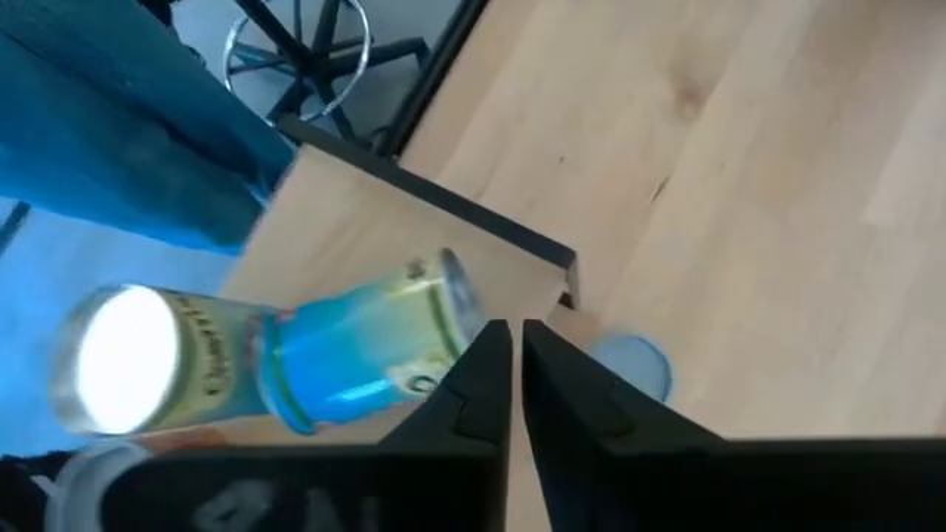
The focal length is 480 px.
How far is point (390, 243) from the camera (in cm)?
28.9
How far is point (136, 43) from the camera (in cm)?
65.6
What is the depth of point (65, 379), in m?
0.207
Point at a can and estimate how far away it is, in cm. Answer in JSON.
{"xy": [359, 352], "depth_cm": 21.2}
